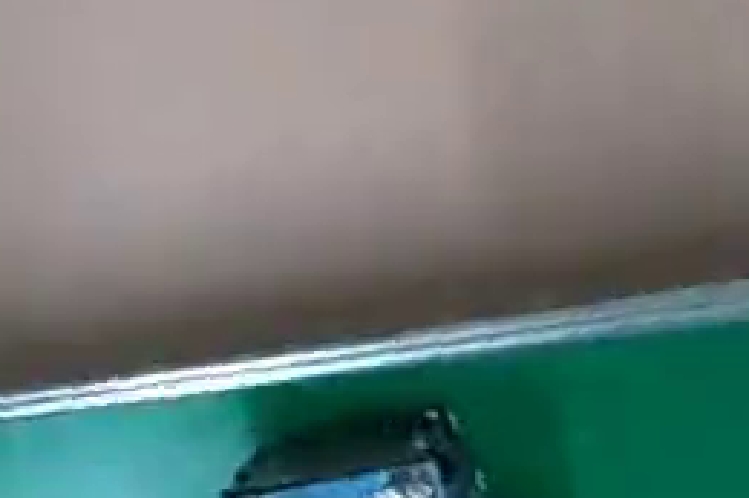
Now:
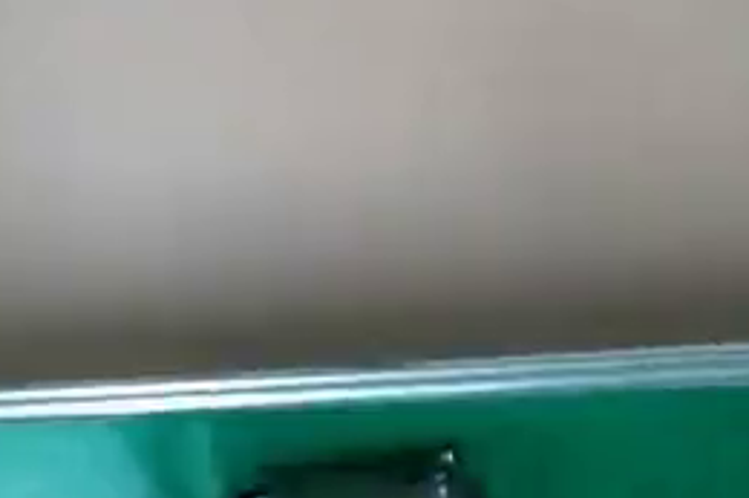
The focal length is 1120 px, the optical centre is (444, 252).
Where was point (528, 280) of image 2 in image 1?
[521, 251]
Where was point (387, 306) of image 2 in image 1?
[397, 285]
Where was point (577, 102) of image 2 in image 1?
[550, 86]
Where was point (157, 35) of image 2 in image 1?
[171, 63]
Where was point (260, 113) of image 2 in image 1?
[269, 123]
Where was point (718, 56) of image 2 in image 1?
[674, 32]
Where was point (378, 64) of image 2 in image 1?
[369, 70]
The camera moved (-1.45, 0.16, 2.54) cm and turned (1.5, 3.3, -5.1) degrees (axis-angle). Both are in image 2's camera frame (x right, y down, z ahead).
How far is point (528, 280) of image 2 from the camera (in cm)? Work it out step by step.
Match in image 1: (521, 251)
Lens distortion: small
Without the rotation = (521, 251) rotated by (-1.5, -3.3, 5.1) degrees = (455, 284)
Parallax in x = 455 - 528 = -73 px
Pixels from centre = 455 - 444 = 11 px
Depth = (focal length * move right - pixels from centre * move ahead) / parallax = (1120 * (-1.45) - 11 * 2.54) / (-73) = (-1624 - 27.94) / (-73) = -1651.94 / (-73) = 22.6 cm
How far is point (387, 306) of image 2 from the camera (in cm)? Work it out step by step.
Match in image 1: (397, 285)
Lens distortion: small
Without the rotation = (397, 285) rotated by (-1.5, -3.3, 5.1) degrees = (328, 307)
Parallax in x = 328 - 387 = -59 px
Pixels from centre = 328 - 444 = -116 px
Depth = (focal length * move right - pixels from centre * move ahead) / parallax = (1120 * (-1.45) - (-116) * 2.54) / (-59) = (-1624 - (-294.64)) / (-59) = -1329.36 / (-59) = 22.5 cm
